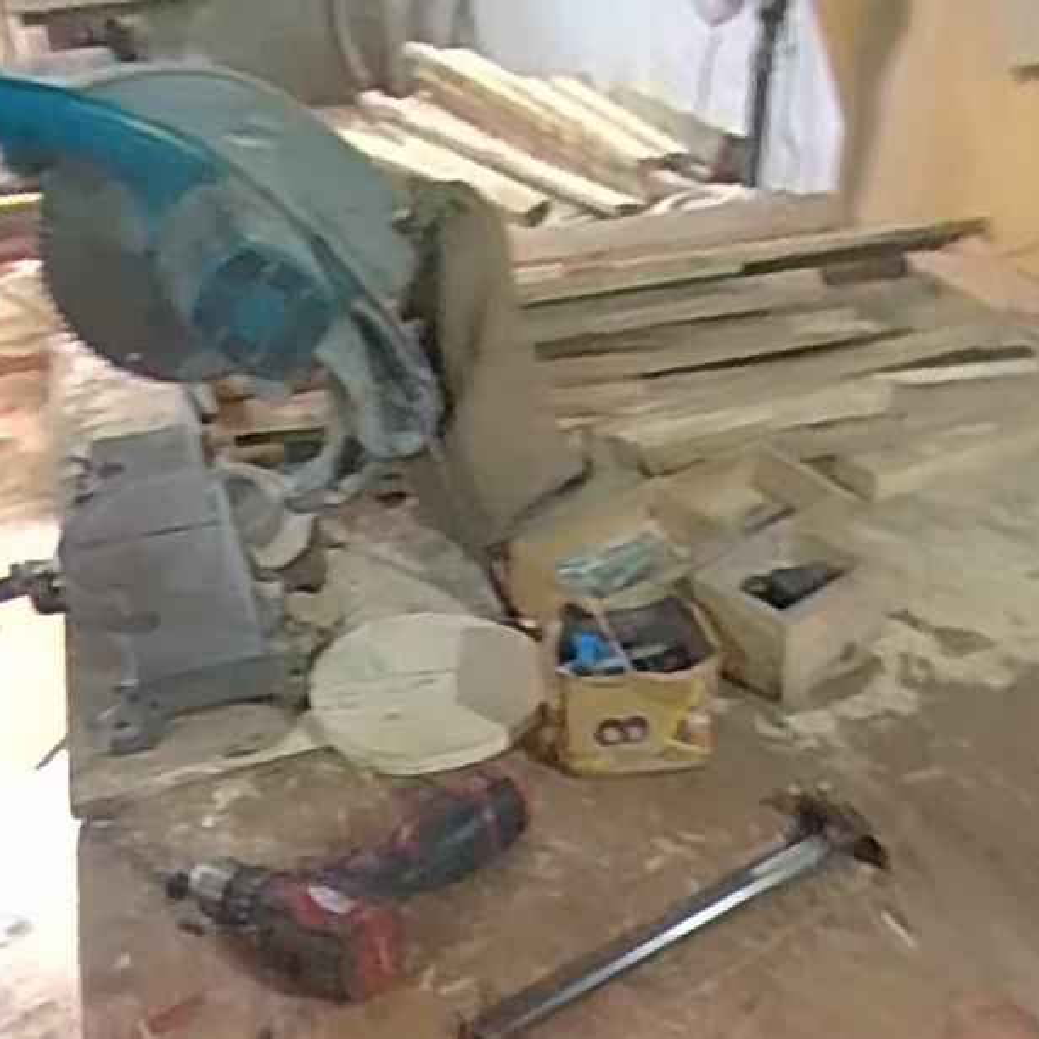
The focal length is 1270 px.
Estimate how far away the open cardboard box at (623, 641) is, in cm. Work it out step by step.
Endpoints: (593, 474), (664, 773)
True size ~ 23.8 cm
Size in pixels = sqrt((664 - 593)**2 + (773 - 474)**2) = 307 px
Depth = focal length * true size / size in pixels = 1270 * 23.8 / 307 = 98.5 cm
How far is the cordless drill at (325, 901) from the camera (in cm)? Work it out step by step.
Endpoints: (169, 897), (522, 789)
True size ~ 23.4 cm
Size in pixels = sqrt((522 - 169)**2 + (897 - 789)**2) = 369 px
Depth = focal length * true size / size in pixels = 1270 * 23.4 / 369 = 80.5 cm
